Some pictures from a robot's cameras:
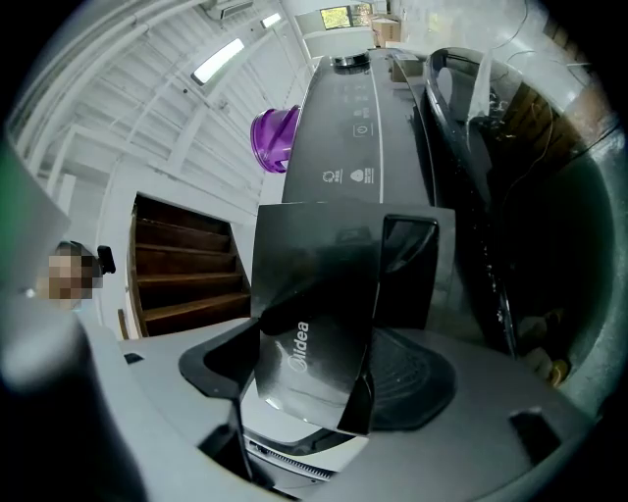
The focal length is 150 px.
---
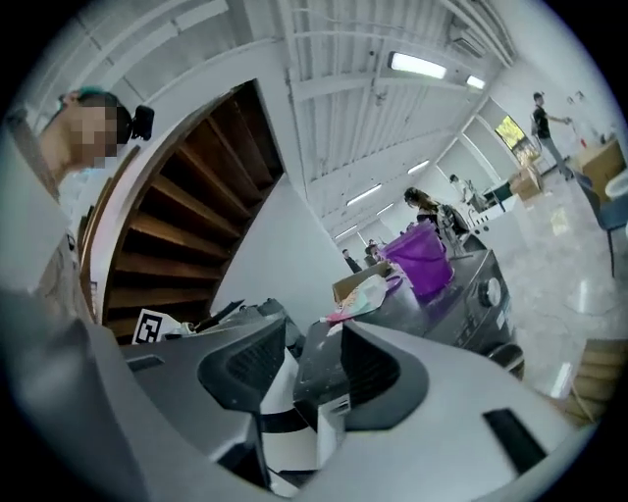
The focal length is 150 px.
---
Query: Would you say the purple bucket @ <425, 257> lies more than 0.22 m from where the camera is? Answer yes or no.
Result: yes
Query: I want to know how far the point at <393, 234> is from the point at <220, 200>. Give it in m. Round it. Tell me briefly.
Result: That's roughly 4.86 m.
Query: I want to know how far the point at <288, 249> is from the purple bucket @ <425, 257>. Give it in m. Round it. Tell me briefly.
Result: That's roughly 1.50 m.
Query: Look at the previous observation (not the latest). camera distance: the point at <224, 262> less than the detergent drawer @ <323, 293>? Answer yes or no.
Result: no
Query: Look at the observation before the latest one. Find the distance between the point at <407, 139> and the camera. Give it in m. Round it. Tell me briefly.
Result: The camera is 0.10 m from the point at <407, 139>.
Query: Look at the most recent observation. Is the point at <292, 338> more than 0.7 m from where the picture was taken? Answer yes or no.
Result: yes
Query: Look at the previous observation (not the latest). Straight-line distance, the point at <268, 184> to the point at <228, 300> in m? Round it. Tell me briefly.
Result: 2.22 m
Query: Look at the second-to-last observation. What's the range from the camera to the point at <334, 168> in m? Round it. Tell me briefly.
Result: Close to 0.12 m.
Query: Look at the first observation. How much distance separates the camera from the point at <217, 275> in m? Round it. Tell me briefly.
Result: I'd estimate 1.46 m.
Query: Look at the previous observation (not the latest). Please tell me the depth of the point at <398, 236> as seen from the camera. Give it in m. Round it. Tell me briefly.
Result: That's 0.08 m.
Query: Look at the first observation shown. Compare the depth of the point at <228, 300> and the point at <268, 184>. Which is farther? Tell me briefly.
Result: Looks like the point at <268, 184>.
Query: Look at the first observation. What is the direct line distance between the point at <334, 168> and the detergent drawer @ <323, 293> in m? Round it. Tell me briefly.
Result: Best guess: 0.11 m.
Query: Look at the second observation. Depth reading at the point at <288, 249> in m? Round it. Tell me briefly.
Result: About 1.71 m from the camera.
